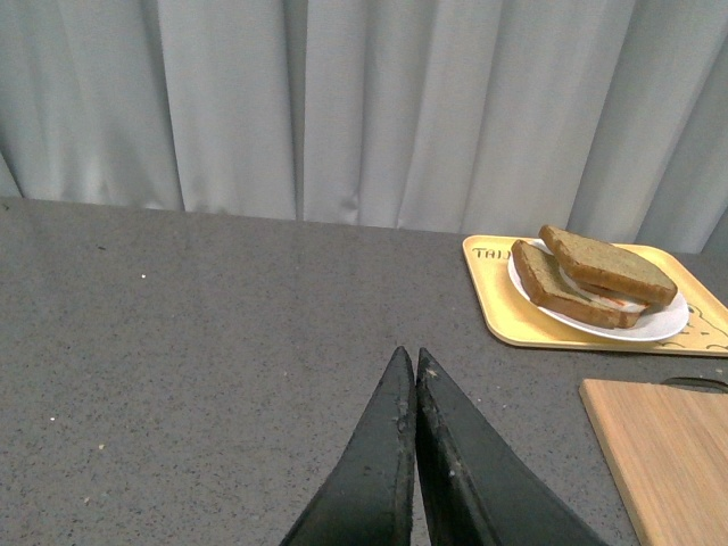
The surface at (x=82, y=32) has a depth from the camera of 0.555 meters.
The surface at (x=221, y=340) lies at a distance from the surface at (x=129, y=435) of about 0.129 meters.
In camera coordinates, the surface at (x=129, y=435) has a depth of 0.368 meters.
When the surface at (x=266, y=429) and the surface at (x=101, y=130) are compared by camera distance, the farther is the surface at (x=101, y=130).
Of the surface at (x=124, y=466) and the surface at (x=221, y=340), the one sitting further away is the surface at (x=221, y=340).
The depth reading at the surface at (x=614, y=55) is 0.547 meters.
